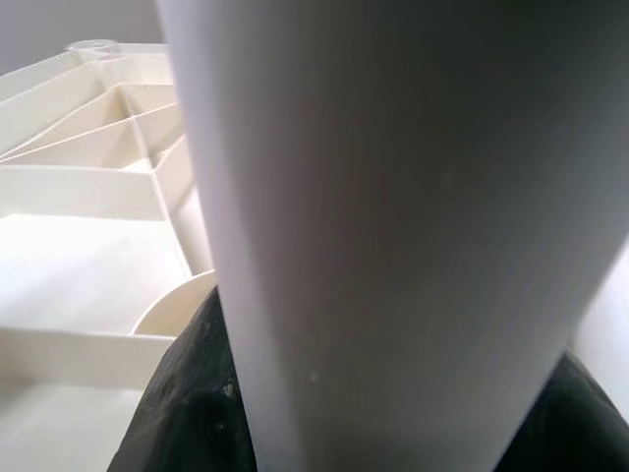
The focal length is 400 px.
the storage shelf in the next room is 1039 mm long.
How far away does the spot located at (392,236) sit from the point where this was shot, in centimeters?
4.9

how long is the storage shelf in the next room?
the storage shelf is 1039 mm long.

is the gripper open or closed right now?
looks open, with its fingers apart

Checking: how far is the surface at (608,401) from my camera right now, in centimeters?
6.1

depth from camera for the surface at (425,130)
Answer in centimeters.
4.4

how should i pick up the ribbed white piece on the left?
grip it gently by one of its thin ribs

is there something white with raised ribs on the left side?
yes, there is

